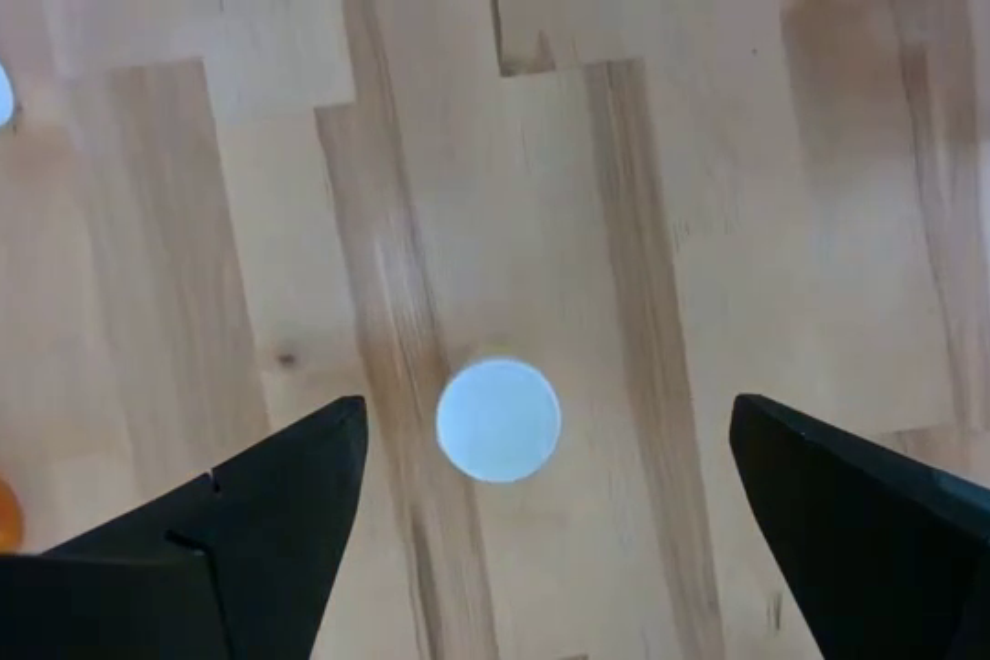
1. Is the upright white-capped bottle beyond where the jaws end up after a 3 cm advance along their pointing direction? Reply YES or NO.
NO.
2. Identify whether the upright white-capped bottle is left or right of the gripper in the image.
Pretty sure it's left.
